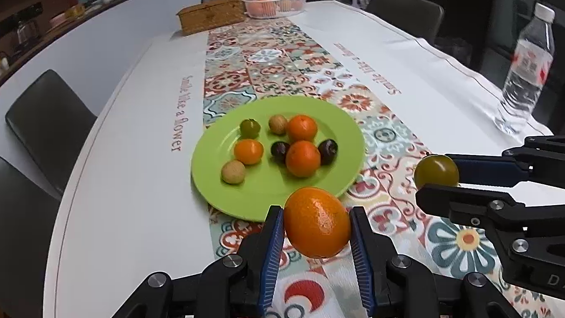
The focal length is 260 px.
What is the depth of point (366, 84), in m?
0.456
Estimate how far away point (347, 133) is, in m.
0.330
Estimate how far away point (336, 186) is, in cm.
26.7
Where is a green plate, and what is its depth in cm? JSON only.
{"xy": [267, 185], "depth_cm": 28.7}
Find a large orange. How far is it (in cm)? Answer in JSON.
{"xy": [318, 227], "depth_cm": 10.6}
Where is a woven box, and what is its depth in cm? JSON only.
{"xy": [220, 12], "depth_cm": 82.1}
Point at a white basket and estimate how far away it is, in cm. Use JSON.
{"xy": [271, 4], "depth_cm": 84.9}
